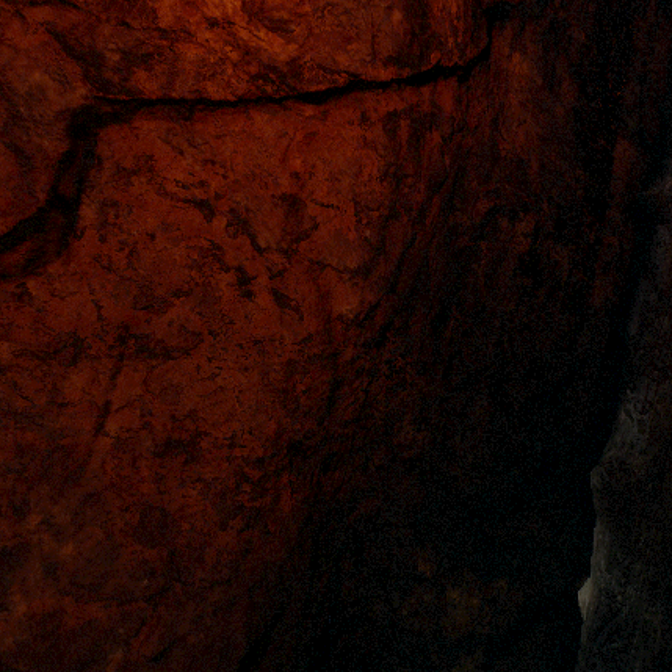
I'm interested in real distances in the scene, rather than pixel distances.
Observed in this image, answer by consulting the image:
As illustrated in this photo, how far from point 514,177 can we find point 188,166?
1540 mm

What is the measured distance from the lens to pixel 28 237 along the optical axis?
125 cm

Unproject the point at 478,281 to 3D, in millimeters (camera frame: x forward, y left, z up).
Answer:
(2221, -644, 257)

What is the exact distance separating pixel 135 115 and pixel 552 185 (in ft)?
6.22

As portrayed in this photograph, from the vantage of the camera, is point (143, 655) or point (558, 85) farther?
point (558, 85)

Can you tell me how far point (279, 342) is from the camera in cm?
145

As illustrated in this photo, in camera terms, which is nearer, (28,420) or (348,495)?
(28,420)

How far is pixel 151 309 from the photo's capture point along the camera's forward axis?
4.44ft

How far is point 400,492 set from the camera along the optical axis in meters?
2.15

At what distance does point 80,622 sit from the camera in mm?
1228

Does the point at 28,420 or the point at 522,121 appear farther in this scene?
the point at 522,121

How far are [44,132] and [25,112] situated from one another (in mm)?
61

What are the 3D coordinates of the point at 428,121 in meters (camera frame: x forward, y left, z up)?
(1.67, -0.33, 0.76)

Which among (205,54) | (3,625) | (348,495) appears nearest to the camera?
(3,625)

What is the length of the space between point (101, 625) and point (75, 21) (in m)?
1.46

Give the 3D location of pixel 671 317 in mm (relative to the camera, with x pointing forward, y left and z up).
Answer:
(2226, -1521, 95)

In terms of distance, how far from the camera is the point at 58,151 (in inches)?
49.3

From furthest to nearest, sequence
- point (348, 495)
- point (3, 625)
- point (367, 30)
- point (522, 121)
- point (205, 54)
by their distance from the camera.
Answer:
1. point (522, 121)
2. point (348, 495)
3. point (367, 30)
4. point (205, 54)
5. point (3, 625)

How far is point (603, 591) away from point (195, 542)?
73.9 inches

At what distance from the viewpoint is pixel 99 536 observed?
4.22ft

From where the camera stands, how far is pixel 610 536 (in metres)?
2.30

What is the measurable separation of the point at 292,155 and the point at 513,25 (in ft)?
4.76

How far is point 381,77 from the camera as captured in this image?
1516mm
